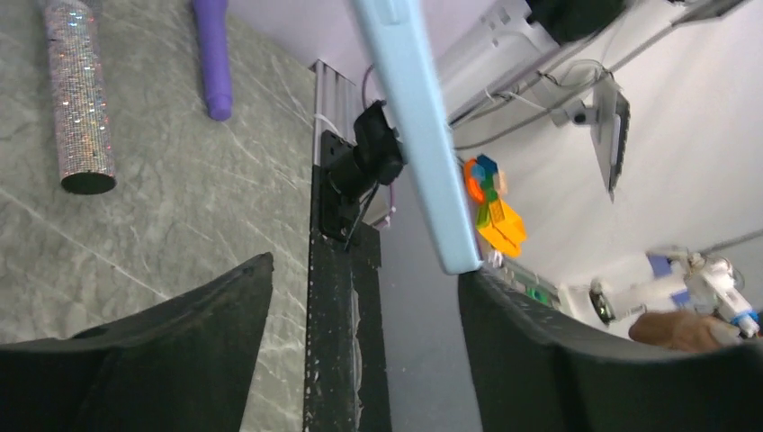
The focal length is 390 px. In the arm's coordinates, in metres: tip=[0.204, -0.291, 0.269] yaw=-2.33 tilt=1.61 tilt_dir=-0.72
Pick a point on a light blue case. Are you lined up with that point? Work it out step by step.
Light blue case: pixel (390, 20)
Where the gripper would land if lowered vertically: (147, 410)
Offset right in the image ≈ -0.053 m (measured in the arm's xy plane; from this camera angle, the point appears right of the landing spot)
Offset up in the image ≈ -0.001 m
Image right, in the arm's axes = (cos(yaw), sin(yaw)) = (cos(-2.33), sin(-2.33)) = (-0.688, -0.725)
Image up, in the arm's axes = (-sin(yaw), cos(yaw)) = (0.725, -0.688)
Move = offset right × image right + offset up × image up = -0.053 × (-0.688, -0.725) + (-0.001) × (0.725, -0.688) = (0.036, 0.039) m
New position = tip + move = (0.204, -0.291) + (0.036, 0.039) = (0.240, -0.252) m
Distance to move = √(0.036² + 0.039²) = 0.053 m
Lined up (within 0.02 m)? 0.053 ≥ 0.02, so no
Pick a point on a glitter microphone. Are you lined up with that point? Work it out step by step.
Glitter microphone: pixel (83, 137)
Where the gripper would land if lowered vertically: (147, 410)
Offset right in the image ≈ -0.135 m
Offset up in the image ≈ 0.174 m
Image right, in the arm's axes = (cos(yaw), sin(yaw)) = (cos(-2.33), sin(-2.33)) = (-0.688, -0.725)
Image up, in the arm's axes = (-sin(yaw), cos(yaw)) = (0.725, -0.688)
Move = offset right × image right + offset up × image up = -0.135 × (-0.688, -0.725) + 0.174 × (0.725, -0.688) = (0.219, -0.022) m
New position = tip + move = (0.204, -0.291) + (0.219, -0.022) = (0.423, -0.313) m
Distance to move = √(0.219² + (-0.022)²) = 0.220 m
Lined up (within 0.02 m)? 0.220 ≥ 0.02, so no
